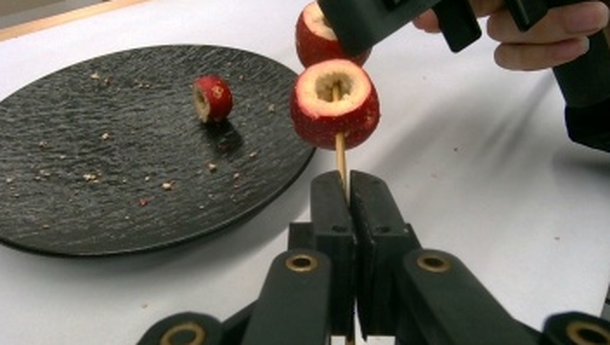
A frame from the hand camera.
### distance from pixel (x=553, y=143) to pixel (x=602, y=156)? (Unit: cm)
2.9

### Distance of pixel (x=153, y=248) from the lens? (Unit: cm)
16.2

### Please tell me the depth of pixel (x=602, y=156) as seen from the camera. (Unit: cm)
24.8

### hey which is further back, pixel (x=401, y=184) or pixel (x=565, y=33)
pixel (x=401, y=184)

